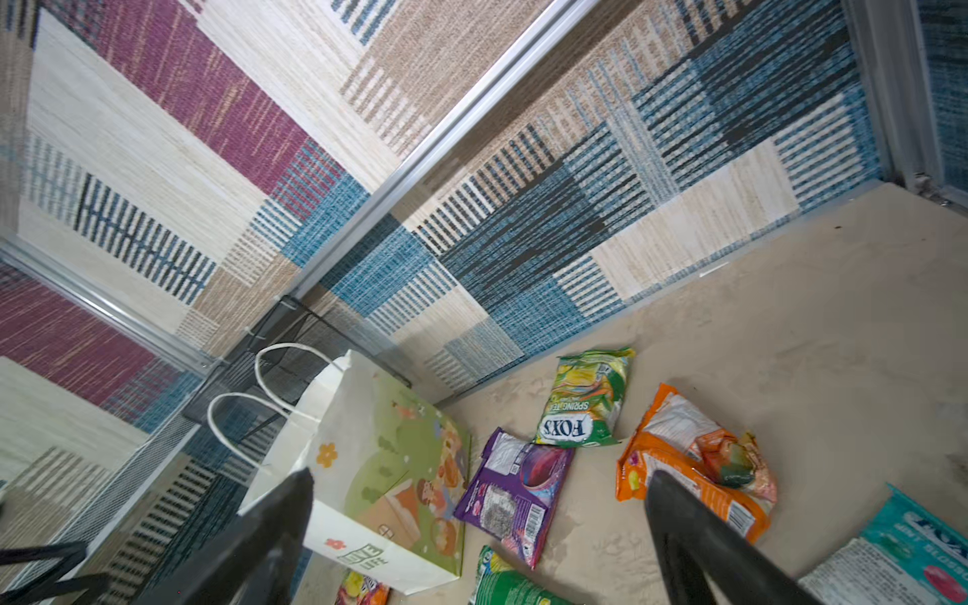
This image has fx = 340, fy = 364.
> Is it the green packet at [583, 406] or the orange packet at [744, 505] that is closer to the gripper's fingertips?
the orange packet
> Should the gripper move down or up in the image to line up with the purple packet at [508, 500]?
down
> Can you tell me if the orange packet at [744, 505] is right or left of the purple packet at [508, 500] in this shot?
right
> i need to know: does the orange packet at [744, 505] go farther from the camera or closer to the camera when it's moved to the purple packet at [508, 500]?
farther
